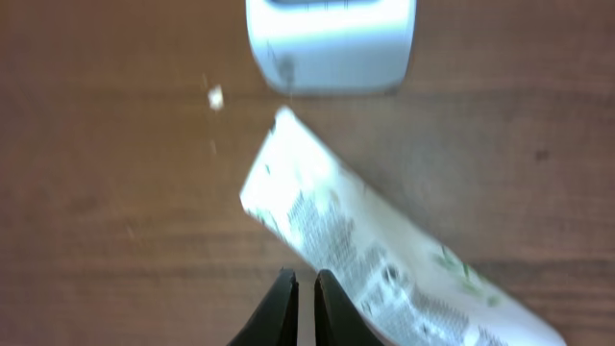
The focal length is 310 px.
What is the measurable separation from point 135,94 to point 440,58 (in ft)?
0.747

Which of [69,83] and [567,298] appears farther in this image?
[69,83]

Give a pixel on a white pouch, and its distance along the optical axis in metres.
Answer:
(385, 259), 0.187 metres

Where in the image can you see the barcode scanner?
[330,43]

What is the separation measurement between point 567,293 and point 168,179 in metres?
0.264

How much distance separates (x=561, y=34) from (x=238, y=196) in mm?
232

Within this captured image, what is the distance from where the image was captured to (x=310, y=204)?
7.97 inches

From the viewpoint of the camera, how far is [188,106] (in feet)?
0.769

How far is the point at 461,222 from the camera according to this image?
0.623ft

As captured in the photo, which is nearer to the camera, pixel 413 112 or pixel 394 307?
pixel 394 307

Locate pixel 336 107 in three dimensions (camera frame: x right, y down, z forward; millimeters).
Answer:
(22, -44, 213)

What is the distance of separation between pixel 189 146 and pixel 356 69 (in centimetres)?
13.1

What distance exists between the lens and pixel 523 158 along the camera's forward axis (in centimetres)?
18.8

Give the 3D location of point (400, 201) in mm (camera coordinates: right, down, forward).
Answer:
(61, 19, 198)

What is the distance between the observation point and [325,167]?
0.205m

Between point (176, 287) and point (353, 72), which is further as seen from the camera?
point (176, 287)

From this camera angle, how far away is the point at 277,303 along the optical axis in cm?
7.0

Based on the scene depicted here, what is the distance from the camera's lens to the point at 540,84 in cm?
19.1

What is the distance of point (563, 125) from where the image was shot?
18.6cm
